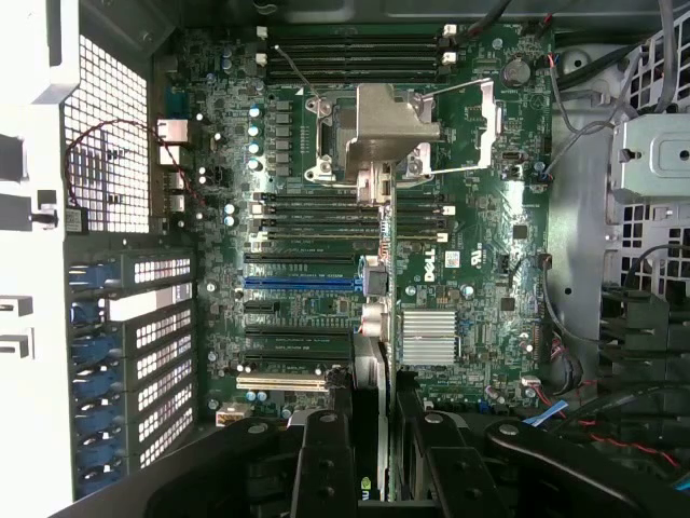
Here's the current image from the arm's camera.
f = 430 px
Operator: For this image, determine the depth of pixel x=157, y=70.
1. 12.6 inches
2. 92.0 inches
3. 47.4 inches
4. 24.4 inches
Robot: 1
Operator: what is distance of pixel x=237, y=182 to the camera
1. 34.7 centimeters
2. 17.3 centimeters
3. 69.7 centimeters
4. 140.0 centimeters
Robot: 1
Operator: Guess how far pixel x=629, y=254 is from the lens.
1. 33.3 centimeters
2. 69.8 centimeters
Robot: 1
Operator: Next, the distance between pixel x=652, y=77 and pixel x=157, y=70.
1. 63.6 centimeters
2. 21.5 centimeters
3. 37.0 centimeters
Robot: 3
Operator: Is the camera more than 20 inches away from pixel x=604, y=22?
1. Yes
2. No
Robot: 2
